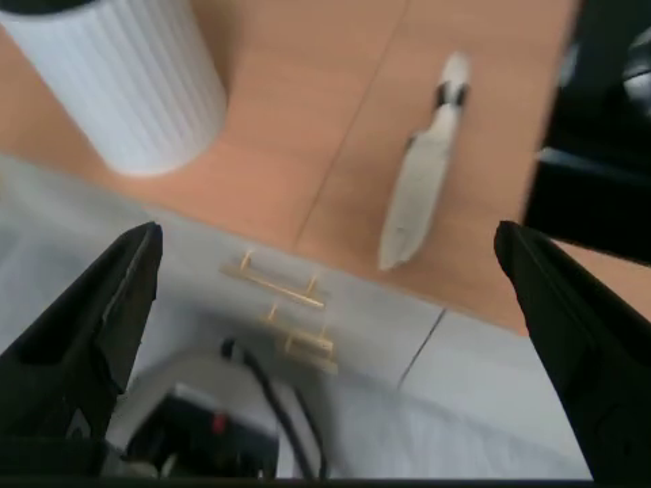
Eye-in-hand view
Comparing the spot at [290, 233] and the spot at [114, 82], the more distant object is the spot at [290, 233].
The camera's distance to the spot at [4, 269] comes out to 130.0 centimeters.
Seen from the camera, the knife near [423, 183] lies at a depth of 43.4 centimeters.
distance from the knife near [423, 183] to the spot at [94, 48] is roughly 30.7 centimeters
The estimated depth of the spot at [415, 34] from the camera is 52.0 centimeters.
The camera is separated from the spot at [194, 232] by 47.9 centimeters.
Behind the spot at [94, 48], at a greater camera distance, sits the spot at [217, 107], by 14.7 centimeters.
